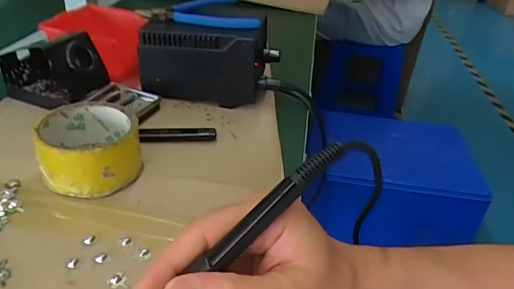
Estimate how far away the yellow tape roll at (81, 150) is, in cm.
37.9
